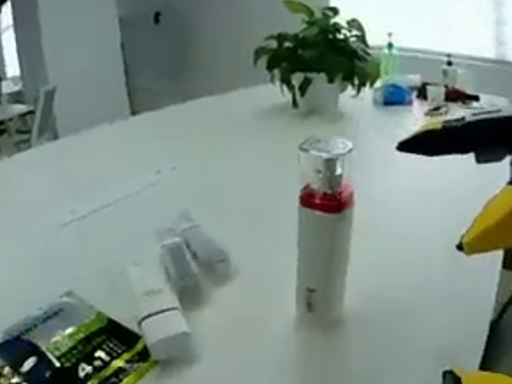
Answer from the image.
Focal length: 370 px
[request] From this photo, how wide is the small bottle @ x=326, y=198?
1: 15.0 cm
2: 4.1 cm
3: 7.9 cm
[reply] 2
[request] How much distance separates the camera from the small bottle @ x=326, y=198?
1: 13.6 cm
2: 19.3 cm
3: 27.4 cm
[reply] 3
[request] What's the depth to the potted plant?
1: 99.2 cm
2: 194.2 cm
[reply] 1
